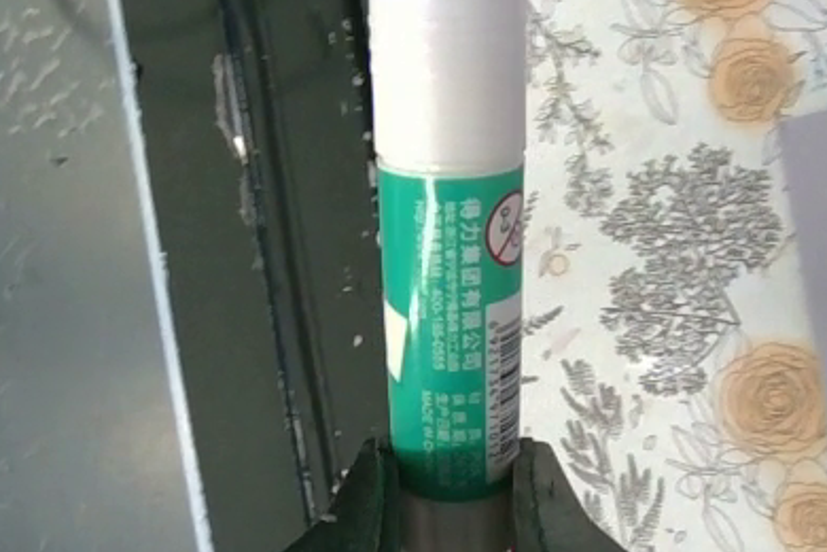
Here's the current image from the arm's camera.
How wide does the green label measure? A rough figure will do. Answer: 2 centimeters.
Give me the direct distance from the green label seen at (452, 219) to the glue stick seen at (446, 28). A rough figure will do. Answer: 2 centimeters.
